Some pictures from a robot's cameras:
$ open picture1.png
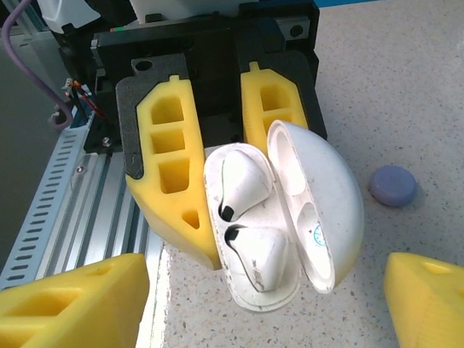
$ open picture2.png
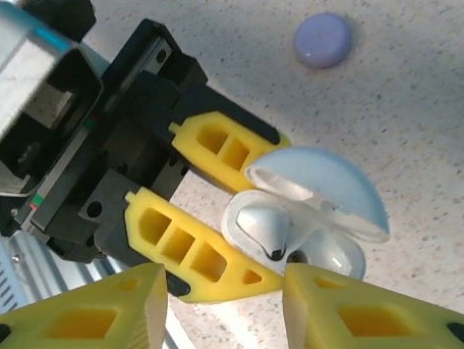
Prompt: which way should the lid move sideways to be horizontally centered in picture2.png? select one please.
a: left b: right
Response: a

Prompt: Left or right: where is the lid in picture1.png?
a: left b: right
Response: b

